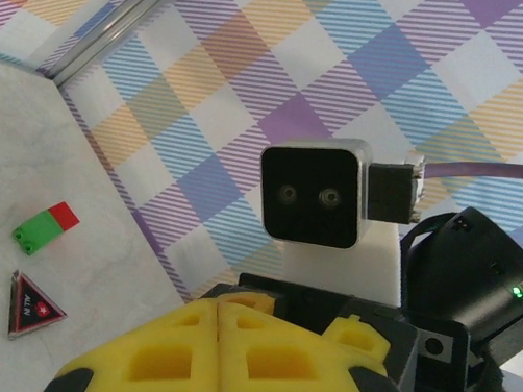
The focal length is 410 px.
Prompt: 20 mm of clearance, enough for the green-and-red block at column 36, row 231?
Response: no

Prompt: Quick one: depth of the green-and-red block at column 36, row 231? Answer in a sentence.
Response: The camera sees the green-and-red block at column 36, row 231 at a depth of 430 mm.

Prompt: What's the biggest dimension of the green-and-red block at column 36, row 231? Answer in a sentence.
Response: The length of the green-and-red block at column 36, row 231 is about 70 mm.

